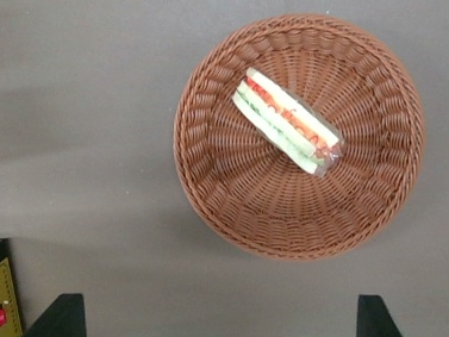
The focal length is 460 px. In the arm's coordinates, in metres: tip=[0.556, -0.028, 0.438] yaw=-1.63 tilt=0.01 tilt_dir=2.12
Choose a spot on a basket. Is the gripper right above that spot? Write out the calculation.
Basket: at (278, 212)
Where the gripper would land: (250, 138)
Offset right in the image ≈ 0.034 m
Offset up in the image ≈ -0.098 m
Image right, in the arm's axes = (cos(yaw), sin(yaw)) = (cos(-1.63), sin(-1.63)) = (-0.059, -0.998)
Image up, in the arm's axes = (-sin(yaw), cos(yaw)) = (0.998, -0.059)
Move = offset right × image right + offset up × image up = 0.034 × (-0.059, -0.998) + (-0.098) × (0.998, -0.059) = (-0.100, -0.028) m
New position = tip + move = (0.556, -0.028) + (-0.100, -0.028) = (0.456, -0.056) m
Distance to move = √((-0.100)² + (-0.028)²) = 0.104 m
Lined up (within 0.02 m)? 0.104 ≥ 0.02, so no
